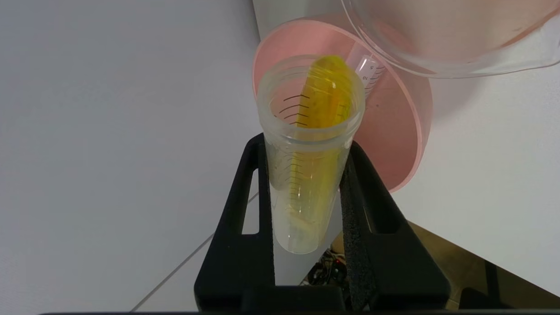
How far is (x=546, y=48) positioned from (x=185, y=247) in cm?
36.2

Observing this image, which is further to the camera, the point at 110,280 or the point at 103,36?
the point at 110,280

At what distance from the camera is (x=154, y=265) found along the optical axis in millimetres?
331

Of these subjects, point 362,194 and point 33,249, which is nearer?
point 362,194

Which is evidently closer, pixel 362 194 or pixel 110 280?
pixel 362 194

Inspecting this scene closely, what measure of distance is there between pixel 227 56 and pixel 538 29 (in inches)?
10.15

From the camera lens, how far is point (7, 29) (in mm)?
176

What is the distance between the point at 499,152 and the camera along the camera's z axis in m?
0.23

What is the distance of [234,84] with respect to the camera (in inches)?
12.76

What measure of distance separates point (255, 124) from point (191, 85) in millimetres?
110

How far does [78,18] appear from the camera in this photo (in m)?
0.20

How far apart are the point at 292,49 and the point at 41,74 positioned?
0.598ft

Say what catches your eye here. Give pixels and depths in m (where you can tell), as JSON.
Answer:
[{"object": "pink bowl", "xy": [399, 128], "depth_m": 0.251}, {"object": "clear graduated tube", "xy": [370, 70]}]

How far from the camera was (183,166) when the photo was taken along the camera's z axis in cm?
31.4

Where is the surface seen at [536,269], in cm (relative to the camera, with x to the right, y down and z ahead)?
(23.6, 10.3, 27.0)

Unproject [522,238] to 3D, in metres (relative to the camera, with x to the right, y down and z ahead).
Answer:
(0.216, 0.072, 0.260)

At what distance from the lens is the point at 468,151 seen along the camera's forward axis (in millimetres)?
244

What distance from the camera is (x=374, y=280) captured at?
0.215 ft
